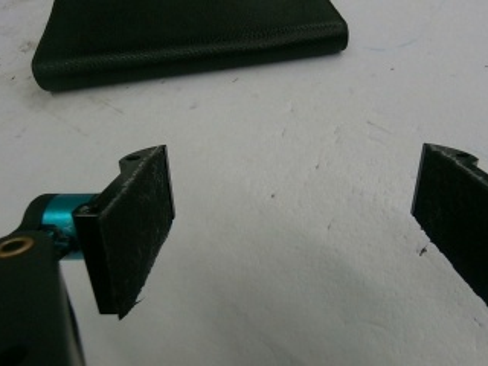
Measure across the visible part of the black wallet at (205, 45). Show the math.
True size ≈ 18.3 cm
Endpoints: (38, 45), (345, 45)
Apparent size = 345 − 38 = 307 px
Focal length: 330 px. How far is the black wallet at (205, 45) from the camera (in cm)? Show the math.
Depth = focal length × true size ÷ apparent size = 330 × 18.3 ÷ 307 = 19.7 cm
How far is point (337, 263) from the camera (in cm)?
13.3
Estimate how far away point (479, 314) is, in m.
0.120
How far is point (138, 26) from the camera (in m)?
0.203
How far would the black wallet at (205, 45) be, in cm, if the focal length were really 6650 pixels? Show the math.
Depth = focal length × true size ÷ apparent size = 6650 × 18.3 ÷ 307 = 396.4 cm
